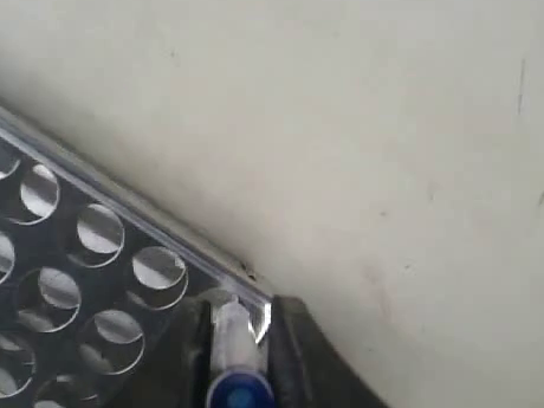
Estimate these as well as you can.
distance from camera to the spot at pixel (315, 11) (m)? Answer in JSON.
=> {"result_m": 0.284}
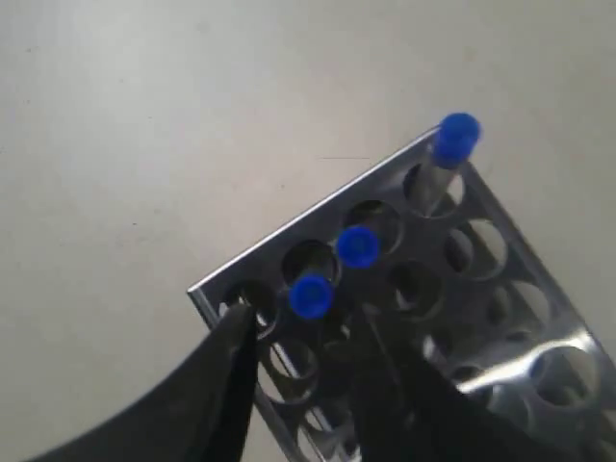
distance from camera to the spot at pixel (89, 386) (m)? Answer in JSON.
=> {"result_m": 0.253}
